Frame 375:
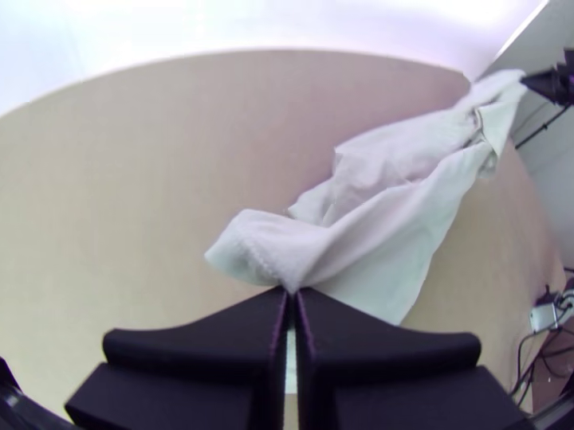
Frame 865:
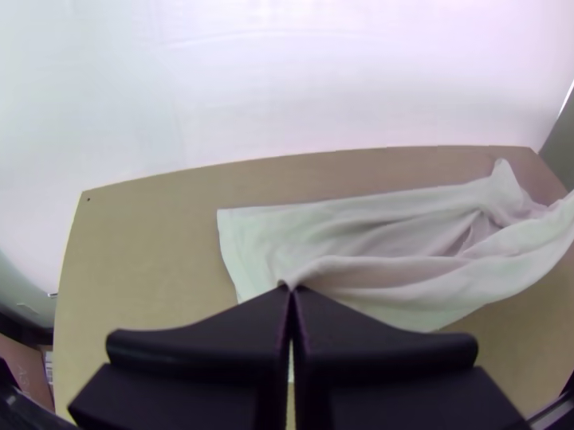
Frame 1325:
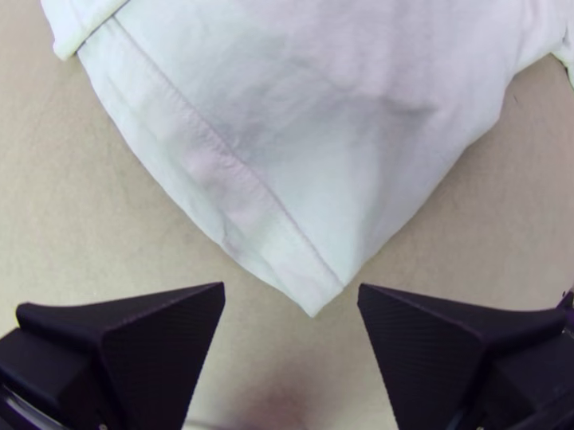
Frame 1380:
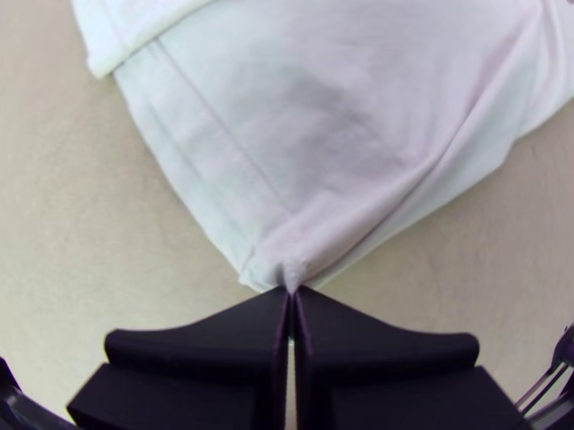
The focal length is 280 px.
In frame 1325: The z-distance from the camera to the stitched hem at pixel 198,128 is 0.121 m.
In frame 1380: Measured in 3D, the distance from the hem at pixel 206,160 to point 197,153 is 0.006 m.
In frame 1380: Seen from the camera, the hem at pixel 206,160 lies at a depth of 0.124 m.
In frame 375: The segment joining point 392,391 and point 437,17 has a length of 0.762 m.
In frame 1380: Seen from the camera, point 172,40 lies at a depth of 0.117 m.
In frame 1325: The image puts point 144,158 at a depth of 0.121 m.
